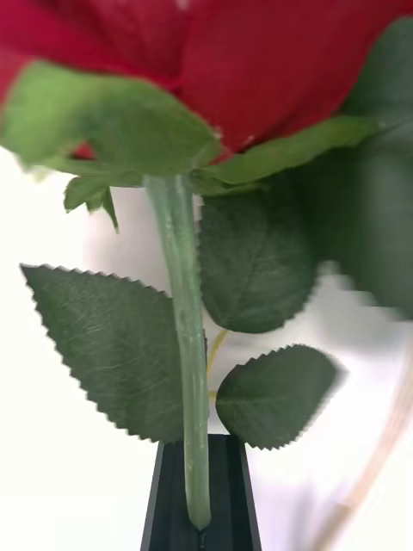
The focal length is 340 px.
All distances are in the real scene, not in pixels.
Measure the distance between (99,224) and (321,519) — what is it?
0.15 metres

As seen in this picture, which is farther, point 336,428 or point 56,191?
point 336,428

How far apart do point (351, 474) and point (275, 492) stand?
3.3cm

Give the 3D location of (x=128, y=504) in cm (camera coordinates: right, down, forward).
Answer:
(-3.0, 8.9, 13.0)

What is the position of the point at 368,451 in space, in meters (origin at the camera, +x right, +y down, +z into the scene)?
(0.068, 0.073, 0.139)

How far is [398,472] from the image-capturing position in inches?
5.59

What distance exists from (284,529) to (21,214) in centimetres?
16.0

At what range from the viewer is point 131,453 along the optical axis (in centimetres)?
12.7

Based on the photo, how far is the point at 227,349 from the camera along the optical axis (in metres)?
0.12

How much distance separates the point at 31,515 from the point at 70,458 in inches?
1.07

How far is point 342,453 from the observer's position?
0.452ft

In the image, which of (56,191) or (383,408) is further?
(383,408)

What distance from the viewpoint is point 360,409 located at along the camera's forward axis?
0.447 feet

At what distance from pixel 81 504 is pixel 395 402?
131mm

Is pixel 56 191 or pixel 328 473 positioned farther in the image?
pixel 328 473

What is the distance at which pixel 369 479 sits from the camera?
0.14 meters

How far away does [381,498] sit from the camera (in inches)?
5.62

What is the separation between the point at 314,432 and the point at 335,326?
44 millimetres

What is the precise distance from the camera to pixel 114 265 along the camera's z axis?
118 mm

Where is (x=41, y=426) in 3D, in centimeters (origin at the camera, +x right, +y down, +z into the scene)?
(-5.9, 5.5, 12.2)

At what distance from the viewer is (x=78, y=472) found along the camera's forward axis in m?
0.13
